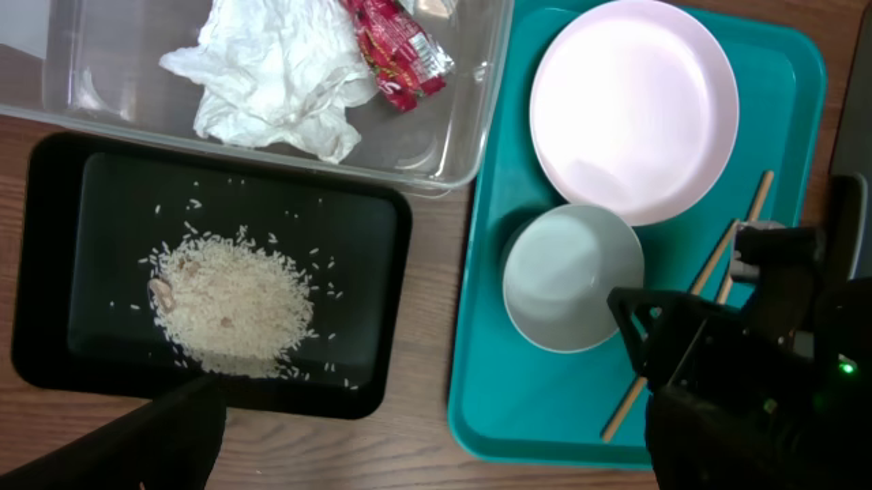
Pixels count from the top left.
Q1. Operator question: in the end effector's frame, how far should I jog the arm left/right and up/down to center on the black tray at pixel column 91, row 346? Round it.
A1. left: 28 centimetres, down: 16 centimetres

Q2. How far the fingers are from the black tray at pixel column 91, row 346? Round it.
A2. ~39 centimetres

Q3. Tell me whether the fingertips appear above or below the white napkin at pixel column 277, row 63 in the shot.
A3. below

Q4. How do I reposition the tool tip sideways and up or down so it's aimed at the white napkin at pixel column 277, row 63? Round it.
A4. left: 12 centimetres, up: 5 centimetres

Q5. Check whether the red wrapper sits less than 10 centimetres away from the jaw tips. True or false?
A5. false

